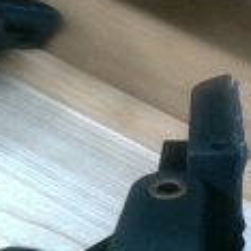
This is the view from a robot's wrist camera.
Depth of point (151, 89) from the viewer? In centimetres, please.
27.9 cm

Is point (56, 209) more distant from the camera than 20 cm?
yes

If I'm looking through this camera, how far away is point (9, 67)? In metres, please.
0.291 m

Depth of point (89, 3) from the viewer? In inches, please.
12.3 in

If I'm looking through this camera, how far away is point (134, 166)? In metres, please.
0.260 m

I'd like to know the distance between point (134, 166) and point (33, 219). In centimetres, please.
5.8 cm

